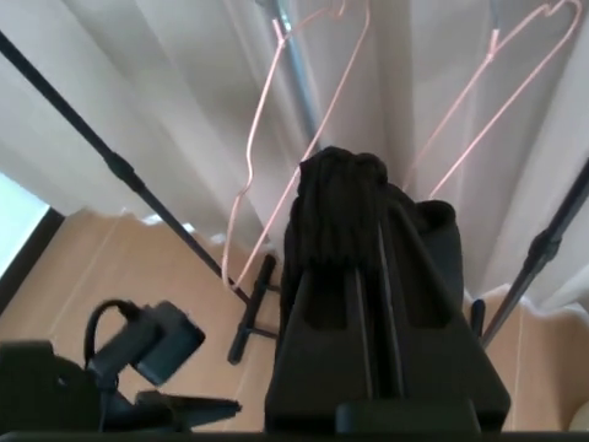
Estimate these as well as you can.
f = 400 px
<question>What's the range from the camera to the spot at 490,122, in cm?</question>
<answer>Looks like 66 cm.</answer>
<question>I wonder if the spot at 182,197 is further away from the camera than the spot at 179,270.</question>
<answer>No.</answer>
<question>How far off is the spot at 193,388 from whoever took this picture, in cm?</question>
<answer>138 cm from the camera.</answer>
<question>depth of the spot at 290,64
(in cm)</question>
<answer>The depth is 64 cm.</answer>
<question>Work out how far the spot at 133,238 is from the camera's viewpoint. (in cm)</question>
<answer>178 cm or so.</answer>
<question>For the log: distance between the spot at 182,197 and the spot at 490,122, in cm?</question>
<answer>Straight line: 101 cm.</answer>
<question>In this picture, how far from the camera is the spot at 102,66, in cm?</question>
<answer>Its depth is about 86 cm.</answer>
